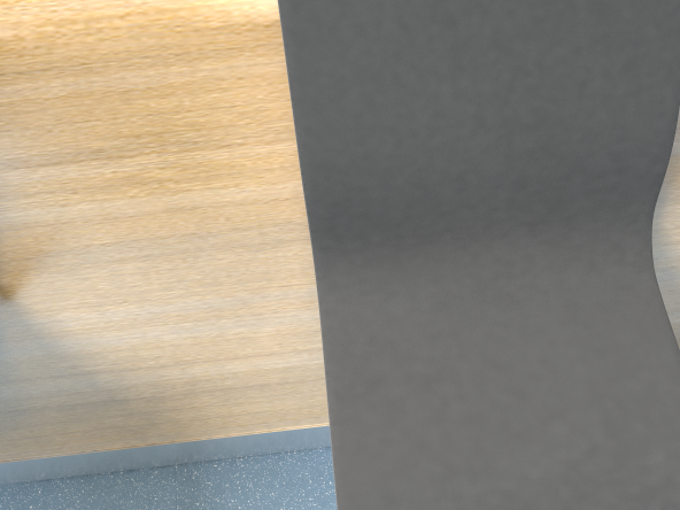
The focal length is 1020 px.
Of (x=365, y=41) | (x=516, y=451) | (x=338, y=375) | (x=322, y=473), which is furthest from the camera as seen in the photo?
(x=322, y=473)

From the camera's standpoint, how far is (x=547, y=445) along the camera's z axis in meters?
1.31

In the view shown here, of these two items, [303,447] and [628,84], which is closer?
[628,84]

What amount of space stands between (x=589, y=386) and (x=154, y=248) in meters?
0.64

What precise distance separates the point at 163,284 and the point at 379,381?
1.18ft

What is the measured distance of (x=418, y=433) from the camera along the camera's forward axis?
1334 mm

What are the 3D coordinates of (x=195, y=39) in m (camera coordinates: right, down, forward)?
(-0.18, -0.27, 1.27)

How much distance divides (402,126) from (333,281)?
285 mm

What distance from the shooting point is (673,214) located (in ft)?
4.89

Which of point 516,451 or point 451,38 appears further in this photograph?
point 516,451

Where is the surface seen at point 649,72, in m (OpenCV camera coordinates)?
(0.39, -0.23, 1.26)

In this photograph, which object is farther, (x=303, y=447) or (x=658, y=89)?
(x=303, y=447)

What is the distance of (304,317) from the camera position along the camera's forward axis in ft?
5.15

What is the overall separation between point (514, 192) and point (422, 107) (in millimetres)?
197

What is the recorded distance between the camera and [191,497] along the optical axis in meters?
1.73

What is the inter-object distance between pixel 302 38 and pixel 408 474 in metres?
0.56

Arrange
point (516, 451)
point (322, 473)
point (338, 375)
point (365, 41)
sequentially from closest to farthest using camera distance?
point (365, 41), point (516, 451), point (338, 375), point (322, 473)

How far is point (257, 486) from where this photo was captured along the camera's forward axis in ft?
5.68

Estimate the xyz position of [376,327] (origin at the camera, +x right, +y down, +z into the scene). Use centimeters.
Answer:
(5, 10, 144)

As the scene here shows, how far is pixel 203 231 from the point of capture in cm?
146

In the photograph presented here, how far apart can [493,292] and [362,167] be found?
292 millimetres

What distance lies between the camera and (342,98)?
4.12ft

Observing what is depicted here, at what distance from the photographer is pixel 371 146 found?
130 centimetres
